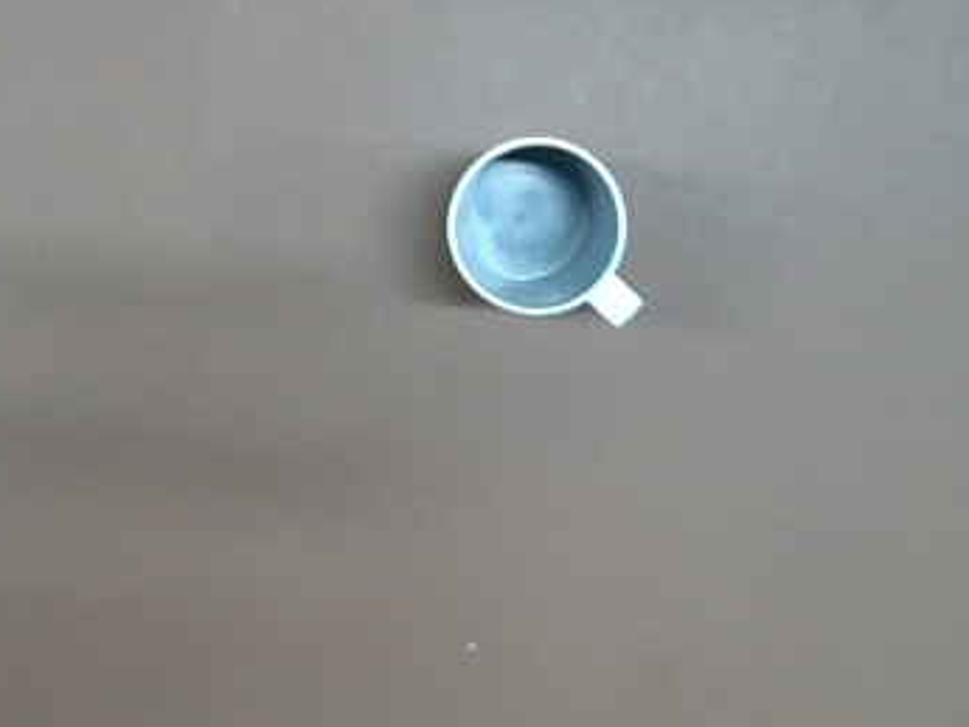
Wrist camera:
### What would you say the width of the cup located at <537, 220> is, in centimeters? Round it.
About 9cm, judging by the image.

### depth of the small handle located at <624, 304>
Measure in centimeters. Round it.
60cm from the camera.

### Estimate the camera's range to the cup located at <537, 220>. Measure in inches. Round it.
Maybe 23in.

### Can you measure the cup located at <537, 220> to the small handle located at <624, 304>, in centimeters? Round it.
roughly 7cm

